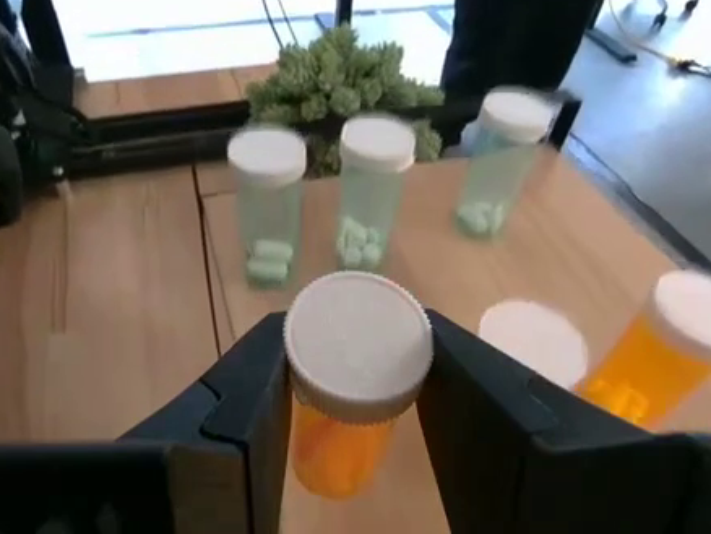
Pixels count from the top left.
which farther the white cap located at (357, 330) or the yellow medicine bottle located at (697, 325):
yellow medicine bottle
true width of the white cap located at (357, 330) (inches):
1.0
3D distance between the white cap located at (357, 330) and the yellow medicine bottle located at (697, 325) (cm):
10.2
